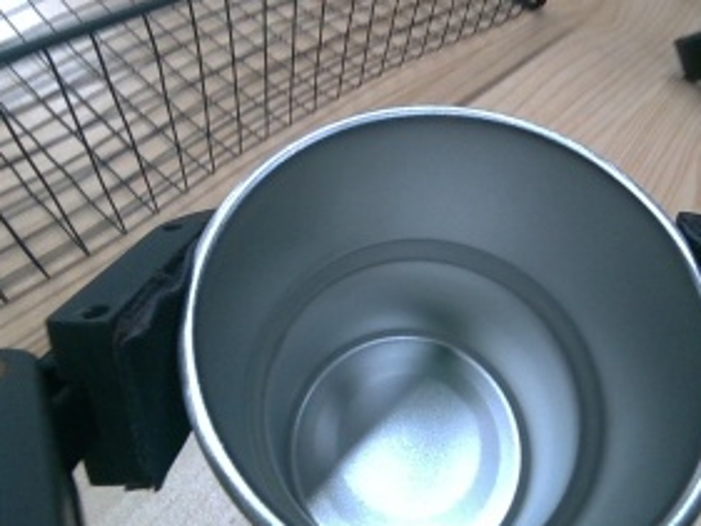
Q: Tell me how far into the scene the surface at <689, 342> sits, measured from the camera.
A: 7.5 centimetres
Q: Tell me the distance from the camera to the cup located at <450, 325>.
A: 11.6 centimetres
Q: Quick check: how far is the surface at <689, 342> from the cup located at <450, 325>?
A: 5.0 centimetres
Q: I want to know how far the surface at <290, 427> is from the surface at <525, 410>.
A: 4.7 centimetres
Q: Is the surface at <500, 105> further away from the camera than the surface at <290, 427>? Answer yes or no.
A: Yes
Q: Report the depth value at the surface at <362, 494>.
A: 10.7 centimetres
